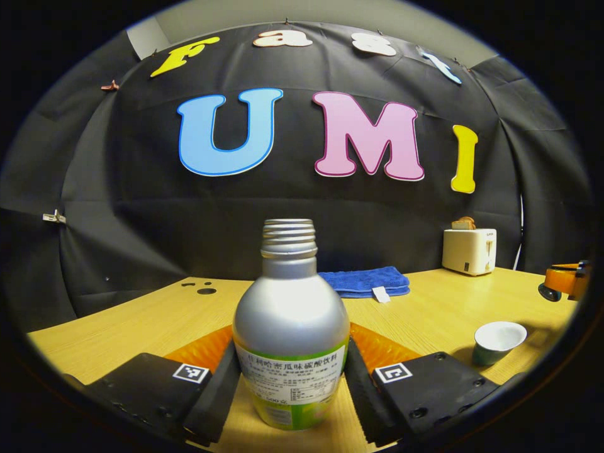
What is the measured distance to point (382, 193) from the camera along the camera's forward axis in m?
0.410

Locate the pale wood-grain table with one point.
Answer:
[155,314]

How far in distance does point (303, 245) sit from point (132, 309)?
0.368 m

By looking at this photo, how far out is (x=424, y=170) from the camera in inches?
15.94

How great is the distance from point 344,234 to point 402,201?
16.4 cm

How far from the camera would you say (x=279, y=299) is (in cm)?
8.4

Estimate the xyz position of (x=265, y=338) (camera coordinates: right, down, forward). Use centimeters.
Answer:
(-1.6, 5.7, 7.6)

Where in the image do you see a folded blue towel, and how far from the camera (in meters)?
(365,280), 0.378 meters

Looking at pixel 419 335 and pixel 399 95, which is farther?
pixel 399 95

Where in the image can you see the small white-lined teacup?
[497, 340]

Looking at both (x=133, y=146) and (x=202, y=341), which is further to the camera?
(x=133, y=146)

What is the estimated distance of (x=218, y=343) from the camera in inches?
3.80

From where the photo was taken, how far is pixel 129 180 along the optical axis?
1.135 feet

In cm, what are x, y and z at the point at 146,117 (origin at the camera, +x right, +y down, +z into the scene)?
(-39.2, -32.1, 32.3)

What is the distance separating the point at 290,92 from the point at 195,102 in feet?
0.714

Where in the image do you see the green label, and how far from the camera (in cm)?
(293,382), 7.1 cm

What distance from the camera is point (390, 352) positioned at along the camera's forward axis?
8.6 centimetres

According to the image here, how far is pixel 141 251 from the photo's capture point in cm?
38.3

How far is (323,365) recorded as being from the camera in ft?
0.250

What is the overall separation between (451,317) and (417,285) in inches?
6.50
